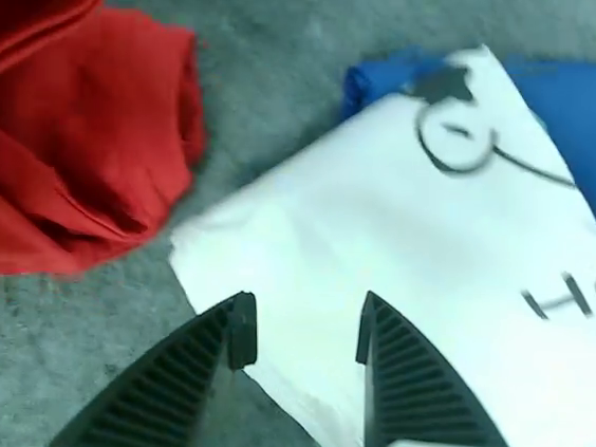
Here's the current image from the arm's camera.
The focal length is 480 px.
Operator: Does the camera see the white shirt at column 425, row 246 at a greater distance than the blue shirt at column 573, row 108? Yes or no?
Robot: no
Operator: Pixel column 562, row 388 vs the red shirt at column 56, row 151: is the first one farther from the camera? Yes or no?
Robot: no
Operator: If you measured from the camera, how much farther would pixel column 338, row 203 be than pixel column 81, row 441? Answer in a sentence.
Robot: It's 10.0 cm farther away.
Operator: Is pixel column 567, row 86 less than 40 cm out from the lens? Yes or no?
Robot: yes
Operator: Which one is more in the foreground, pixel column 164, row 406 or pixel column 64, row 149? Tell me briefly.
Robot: pixel column 164, row 406
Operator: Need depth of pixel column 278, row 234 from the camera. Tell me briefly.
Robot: About 17.5 cm.
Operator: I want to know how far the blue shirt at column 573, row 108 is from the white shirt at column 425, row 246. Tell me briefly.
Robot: approx 10.8 cm
